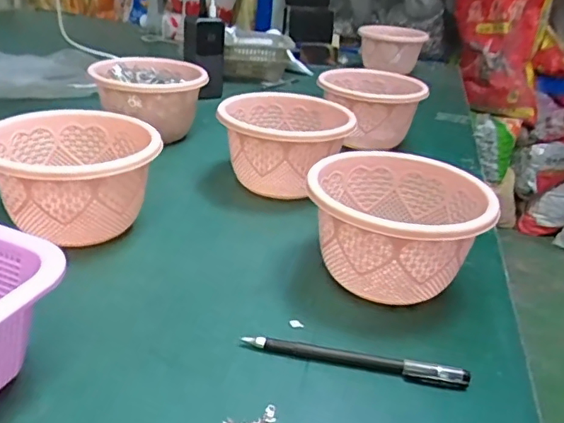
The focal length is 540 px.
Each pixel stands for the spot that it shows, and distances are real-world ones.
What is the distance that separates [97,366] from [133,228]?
180 mm

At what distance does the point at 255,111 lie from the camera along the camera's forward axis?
2.101 ft

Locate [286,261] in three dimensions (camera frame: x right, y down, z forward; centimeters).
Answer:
(0.4, 4.4, 48.5)

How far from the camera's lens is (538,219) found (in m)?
2.236

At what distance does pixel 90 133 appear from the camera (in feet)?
1.743

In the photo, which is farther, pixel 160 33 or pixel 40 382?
pixel 160 33

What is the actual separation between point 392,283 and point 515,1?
243.8cm

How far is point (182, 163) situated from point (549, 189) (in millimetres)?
2001

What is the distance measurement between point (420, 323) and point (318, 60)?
93.1 cm

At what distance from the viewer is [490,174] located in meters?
2.150

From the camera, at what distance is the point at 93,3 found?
227.3 centimetres

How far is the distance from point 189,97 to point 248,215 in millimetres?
229

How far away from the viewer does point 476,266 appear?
493 millimetres

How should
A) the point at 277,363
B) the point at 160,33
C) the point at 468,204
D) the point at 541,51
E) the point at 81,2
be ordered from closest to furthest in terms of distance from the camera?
1. the point at 277,363
2. the point at 468,204
3. the point at 160,33
4. the point at 81,2
5. the point at 541,51

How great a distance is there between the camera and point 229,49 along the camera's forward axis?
1007mm

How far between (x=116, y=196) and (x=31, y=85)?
50.8 centimetres

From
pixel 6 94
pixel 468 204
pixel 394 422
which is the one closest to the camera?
pixel 394 422

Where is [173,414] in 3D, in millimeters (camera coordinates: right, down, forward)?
(-65, 122, 326)

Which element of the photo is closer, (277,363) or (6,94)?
(277,363)

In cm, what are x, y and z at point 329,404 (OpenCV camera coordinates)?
(3.0, 12.2, 34.4)

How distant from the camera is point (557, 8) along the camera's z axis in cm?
251.9

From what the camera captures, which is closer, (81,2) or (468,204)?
(468,204)

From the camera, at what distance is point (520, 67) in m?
2.399
